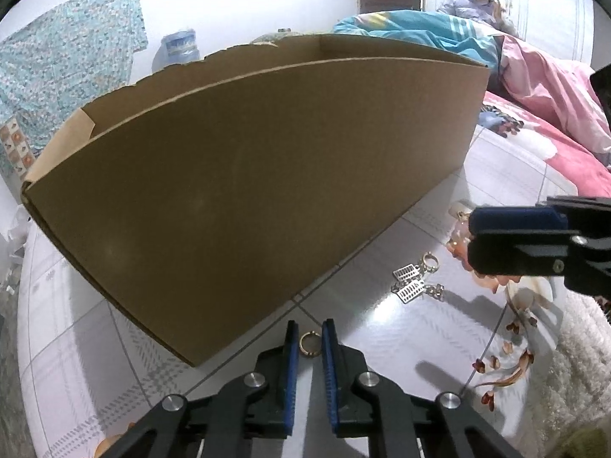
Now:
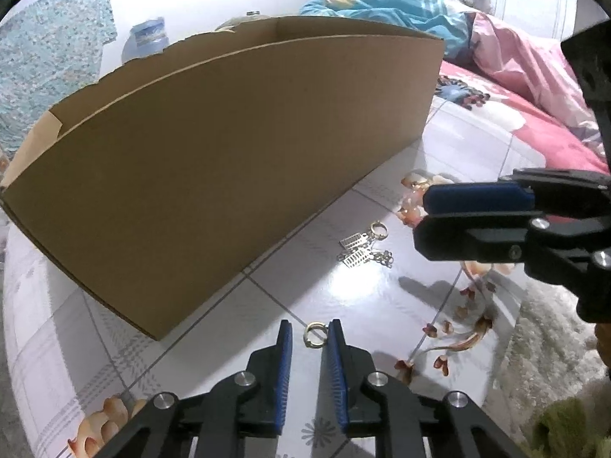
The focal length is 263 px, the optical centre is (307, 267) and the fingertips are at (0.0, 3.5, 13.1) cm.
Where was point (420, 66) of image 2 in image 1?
[464, 93]
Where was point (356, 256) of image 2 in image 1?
[410, 288]
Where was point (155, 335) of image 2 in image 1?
[191, 360]
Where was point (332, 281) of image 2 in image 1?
[386, 313]
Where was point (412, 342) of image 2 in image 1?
[463, 378]
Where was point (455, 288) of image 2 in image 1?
[502, 323]
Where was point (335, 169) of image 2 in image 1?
[381, 194]
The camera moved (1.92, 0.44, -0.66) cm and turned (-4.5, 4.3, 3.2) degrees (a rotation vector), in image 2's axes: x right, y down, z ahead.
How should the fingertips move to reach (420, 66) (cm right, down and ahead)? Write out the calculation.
Same point in image 1: (464, 93)
Lens distortion: too large to triangulate
Depth by eye ≈ 13.9 cm
Right of the camera ≈ 8.4 cm
Down from the camera ≈ -15.0 cm
Offset = (right, down, depth) - fingertips = (8.4, -15.0, 13.9) - (0.0, 3.5, 13.1) = (8.4, -18.5, 0.8) cm
Between the fingers? no
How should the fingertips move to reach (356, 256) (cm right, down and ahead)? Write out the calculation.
Same point in image 1: (410, 288)
Lens distortion: too large to triangulate
Depth by eye ≈ 15.5 cm
Right of the camera = (x - centre x) · depth / focal length = (356 - 307) · 15.5 / 263 = 2.9 cm
Down from the camera = (y - centre y) · depth / focal length = (256 - 267) · 15.5 / 263 = -0.6 cm
Offset = (right, down, depth) - fingertips = (2.9, -0.6, 15.5) - (0.0, 3.5, 13.1) = (2.9, -4.1, 2.4) cm
Between the fingers? no
